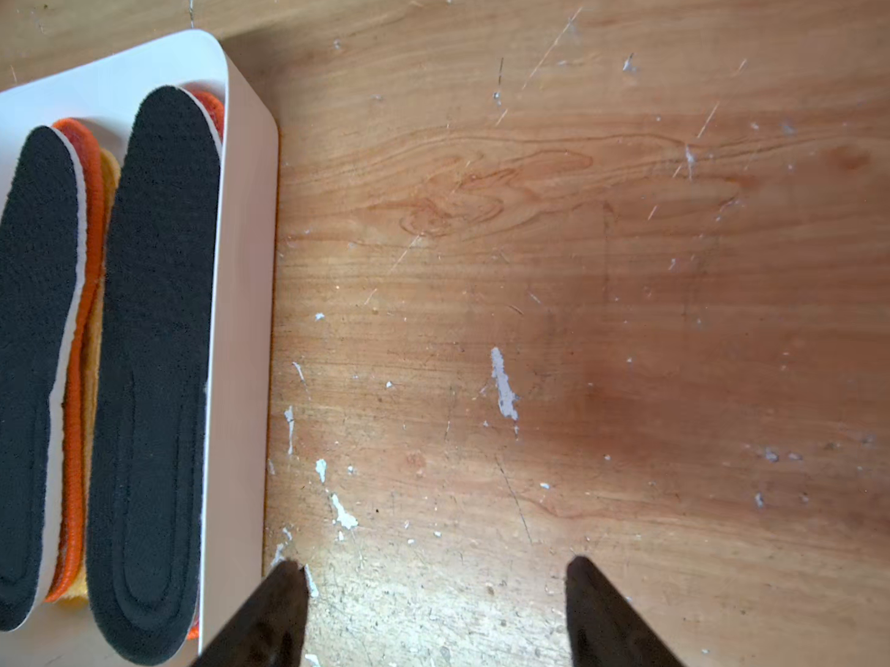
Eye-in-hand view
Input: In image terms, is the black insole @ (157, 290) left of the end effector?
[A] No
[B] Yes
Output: B
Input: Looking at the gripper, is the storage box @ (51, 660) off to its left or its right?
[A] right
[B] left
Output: B
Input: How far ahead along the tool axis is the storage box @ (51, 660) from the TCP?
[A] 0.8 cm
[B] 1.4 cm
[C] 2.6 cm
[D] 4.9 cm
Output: D
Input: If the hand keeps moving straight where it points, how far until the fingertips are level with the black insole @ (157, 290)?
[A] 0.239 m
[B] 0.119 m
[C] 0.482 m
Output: B
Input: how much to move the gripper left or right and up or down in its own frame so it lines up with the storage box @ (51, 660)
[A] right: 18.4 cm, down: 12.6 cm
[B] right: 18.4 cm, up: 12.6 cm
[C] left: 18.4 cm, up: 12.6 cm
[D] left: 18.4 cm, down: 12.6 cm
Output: D
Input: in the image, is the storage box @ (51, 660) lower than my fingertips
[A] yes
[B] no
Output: A
